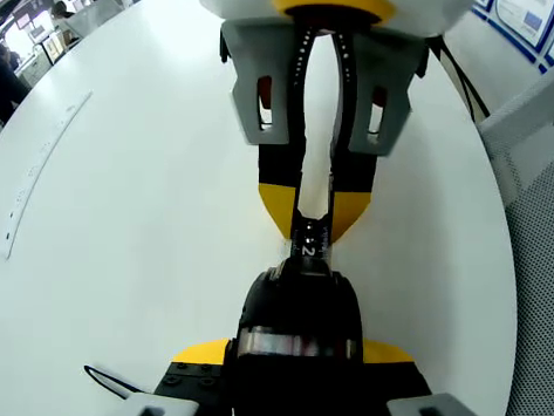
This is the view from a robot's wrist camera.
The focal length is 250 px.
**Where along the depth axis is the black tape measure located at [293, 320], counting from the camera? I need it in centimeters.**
7.1 centimeters

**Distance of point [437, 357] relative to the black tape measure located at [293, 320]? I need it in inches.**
5.1 inches

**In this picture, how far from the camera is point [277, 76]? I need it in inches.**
3.9 inches

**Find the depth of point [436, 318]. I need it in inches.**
5.2 inches

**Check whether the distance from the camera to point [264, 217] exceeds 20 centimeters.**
Nope

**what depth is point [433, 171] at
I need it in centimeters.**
18.8 centimeters

